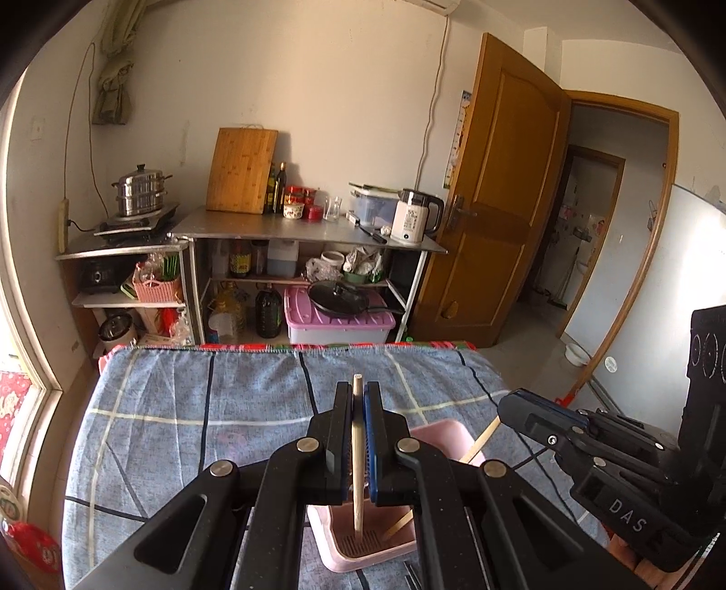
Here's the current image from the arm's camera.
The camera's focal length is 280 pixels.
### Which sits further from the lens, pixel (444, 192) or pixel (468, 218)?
pixel (444, 192)

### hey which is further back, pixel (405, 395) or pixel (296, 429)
pixel (405, 395)

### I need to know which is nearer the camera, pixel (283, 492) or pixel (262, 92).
pixel (283, 492)

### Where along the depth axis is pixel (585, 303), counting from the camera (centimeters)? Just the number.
206.2

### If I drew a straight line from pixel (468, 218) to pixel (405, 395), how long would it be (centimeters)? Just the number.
114.8

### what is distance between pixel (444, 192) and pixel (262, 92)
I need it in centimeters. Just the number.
118.8

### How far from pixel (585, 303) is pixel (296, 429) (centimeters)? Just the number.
286.4

